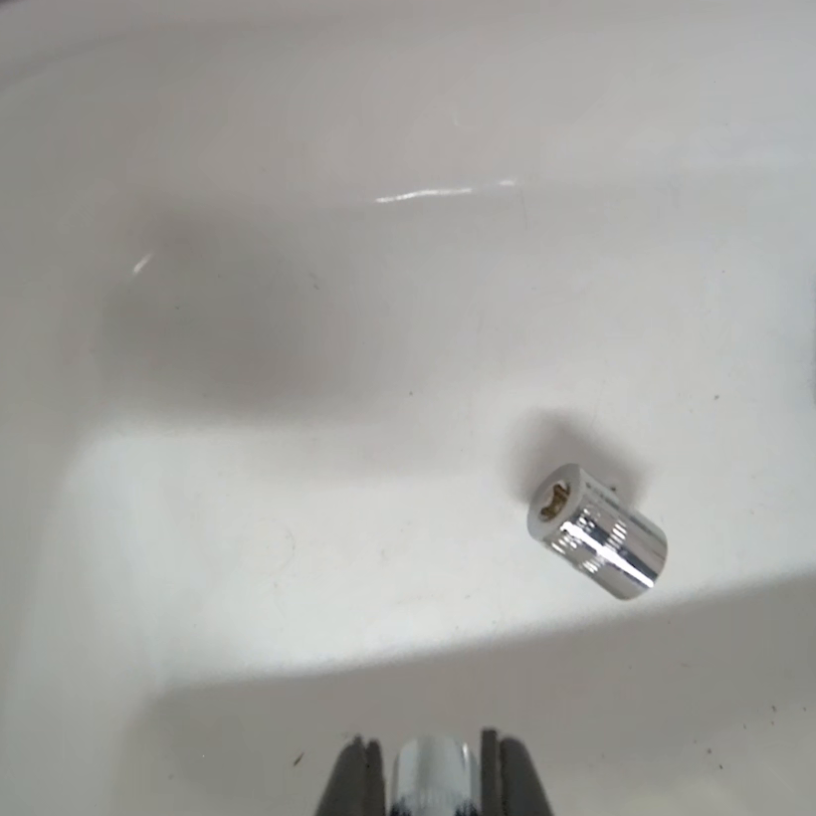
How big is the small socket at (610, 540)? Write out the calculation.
Real size ~ 3.2 cm
Edges: (538, 488), (658, 575)
Size in pixels = sqrt((658 - 538)**2 + (575 - 488)**2) = 148 px
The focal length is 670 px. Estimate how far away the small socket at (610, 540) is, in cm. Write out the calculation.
Depth = focal length * real size / size in pixels = 670 * 3.2 / 148 = 14.5 cm
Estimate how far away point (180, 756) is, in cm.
14.4
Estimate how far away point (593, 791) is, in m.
0.163
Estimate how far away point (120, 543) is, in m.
0.133
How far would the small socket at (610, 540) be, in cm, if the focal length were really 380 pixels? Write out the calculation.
Depth = focal length * real size / size in pixels = 380 * 3.2 / 148 = 8.2 cm
